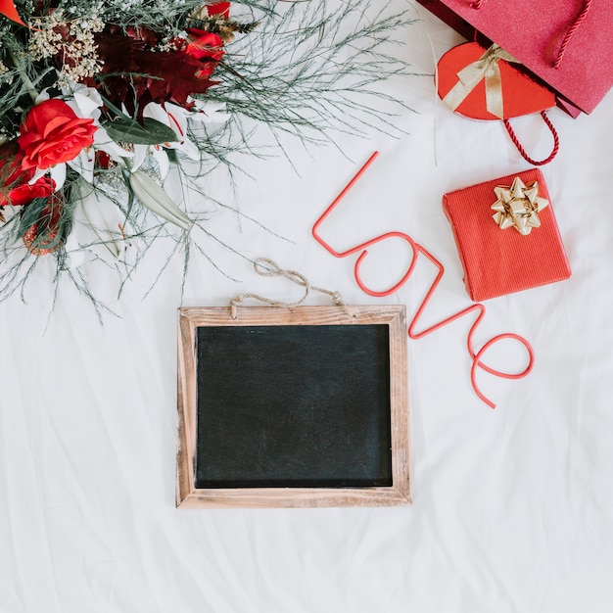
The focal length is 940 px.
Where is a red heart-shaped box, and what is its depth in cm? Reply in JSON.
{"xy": [511, 86], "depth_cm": 96.9}
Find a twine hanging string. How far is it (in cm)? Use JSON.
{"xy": [291, 276], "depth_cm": 100.4}
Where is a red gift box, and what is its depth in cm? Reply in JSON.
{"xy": [507, 245], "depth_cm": 97.5}
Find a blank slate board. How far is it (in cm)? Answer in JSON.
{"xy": [293, 406], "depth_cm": 100.1}
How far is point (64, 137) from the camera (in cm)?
72.7
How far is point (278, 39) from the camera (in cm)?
99.0
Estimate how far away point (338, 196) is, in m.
1.00
